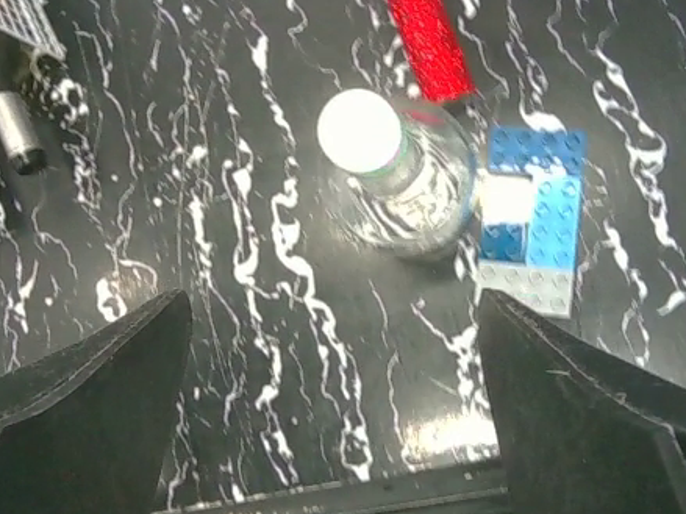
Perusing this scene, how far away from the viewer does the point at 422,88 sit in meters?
0.459

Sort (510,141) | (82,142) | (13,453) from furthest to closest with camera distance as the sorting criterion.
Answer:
1. (82,142)
2. (510,141)
3. (13,453)

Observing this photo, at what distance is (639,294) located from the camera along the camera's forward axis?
1.454ft

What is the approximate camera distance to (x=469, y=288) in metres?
0.470

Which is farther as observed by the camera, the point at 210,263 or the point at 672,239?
the point at 210,263

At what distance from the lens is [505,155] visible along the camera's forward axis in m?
0.432

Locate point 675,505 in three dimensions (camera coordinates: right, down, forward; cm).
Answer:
(3.5, 2.6, 6.5)

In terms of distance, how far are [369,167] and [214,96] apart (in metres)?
0.321

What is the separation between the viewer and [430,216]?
13.04 inches

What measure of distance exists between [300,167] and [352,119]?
0.853 ft

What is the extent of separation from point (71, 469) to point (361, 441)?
416mm

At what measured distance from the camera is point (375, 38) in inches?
19.47

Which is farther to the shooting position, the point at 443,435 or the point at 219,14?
the point at 219,14

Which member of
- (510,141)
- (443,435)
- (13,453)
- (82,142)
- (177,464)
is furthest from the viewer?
(82,142)

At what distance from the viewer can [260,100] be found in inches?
20.23

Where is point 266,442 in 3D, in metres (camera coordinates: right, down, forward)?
(-0.061, 0.149, 0.499)

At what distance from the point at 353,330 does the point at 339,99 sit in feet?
0.882

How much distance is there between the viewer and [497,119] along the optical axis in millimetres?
470

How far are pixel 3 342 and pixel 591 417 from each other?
23.05 inches

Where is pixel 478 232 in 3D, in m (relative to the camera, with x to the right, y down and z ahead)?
(0.103, -0.019, 0.467)

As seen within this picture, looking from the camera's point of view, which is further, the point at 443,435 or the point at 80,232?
the point at 80,232

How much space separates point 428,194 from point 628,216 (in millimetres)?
206

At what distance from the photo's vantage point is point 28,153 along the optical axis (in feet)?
1.647
